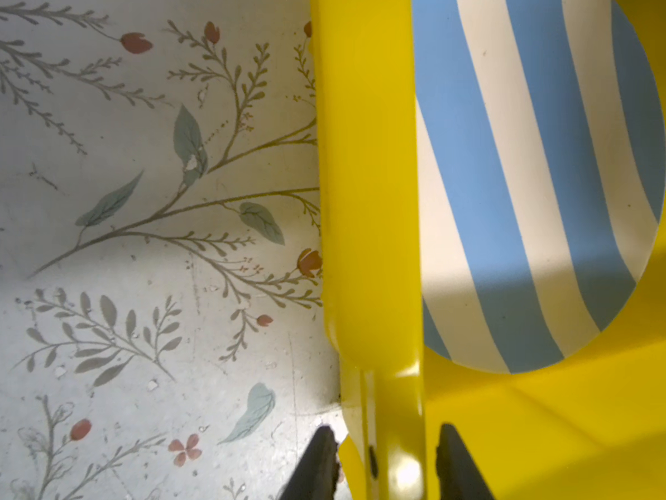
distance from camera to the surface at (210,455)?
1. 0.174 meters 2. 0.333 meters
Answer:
1.
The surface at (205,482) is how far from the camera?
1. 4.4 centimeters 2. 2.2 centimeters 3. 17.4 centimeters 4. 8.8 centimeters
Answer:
3.
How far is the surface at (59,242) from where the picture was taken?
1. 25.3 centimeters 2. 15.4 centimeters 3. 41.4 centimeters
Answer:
2.
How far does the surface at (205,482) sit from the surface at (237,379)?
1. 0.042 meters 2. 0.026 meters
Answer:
1.
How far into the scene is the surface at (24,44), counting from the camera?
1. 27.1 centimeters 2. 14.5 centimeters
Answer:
2.
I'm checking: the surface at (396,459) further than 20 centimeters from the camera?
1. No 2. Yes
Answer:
1.
